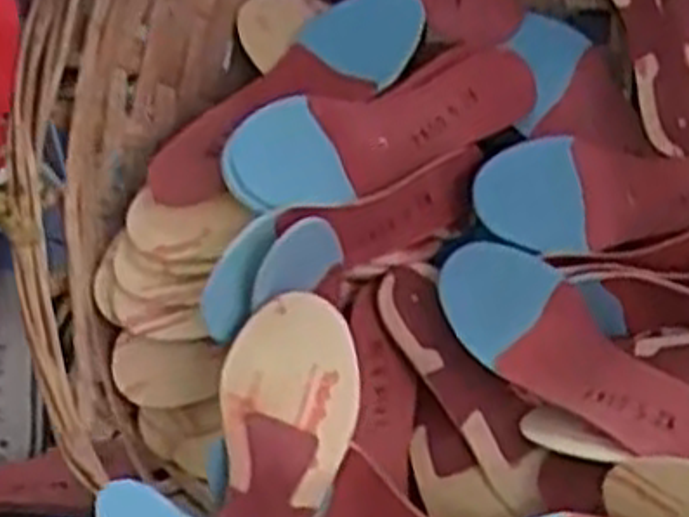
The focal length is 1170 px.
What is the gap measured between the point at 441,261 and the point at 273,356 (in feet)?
0.468

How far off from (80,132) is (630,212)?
330mm

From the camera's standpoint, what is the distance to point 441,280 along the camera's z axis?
2.291ft

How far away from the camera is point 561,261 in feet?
2.254

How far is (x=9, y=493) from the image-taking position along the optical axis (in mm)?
762

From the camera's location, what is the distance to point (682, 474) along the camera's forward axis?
0.574 meters

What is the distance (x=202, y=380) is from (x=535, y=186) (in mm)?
225

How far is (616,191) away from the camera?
2.276 ft

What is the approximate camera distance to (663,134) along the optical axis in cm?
68.7

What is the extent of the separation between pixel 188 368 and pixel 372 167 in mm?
156

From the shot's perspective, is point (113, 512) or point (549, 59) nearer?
point (113, 512)

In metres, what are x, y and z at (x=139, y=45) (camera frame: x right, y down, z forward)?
(-0.121, -0.126, 0.707)

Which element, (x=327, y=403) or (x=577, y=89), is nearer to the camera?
(x=327, y=403)

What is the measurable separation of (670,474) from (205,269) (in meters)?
0.277

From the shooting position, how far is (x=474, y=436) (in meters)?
0.688

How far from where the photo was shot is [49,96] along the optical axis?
64.0 cm

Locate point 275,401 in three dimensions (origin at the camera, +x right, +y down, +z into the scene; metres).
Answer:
(-0.036, 0.075, 0.623)

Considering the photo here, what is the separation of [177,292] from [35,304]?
90 millimetres

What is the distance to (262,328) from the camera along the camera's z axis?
2.058 ft

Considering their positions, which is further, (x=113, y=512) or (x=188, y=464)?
(x=188, y=464)

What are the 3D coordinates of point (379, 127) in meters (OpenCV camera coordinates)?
(0.020, -0.077, 0.684)
